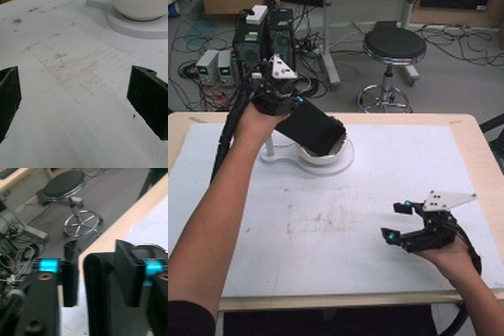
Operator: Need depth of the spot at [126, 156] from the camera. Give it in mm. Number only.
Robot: 150
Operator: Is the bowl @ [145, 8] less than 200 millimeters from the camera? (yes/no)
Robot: No.
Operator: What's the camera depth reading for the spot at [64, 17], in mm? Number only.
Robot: 369
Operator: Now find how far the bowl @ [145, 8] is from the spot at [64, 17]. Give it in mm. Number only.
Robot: 185
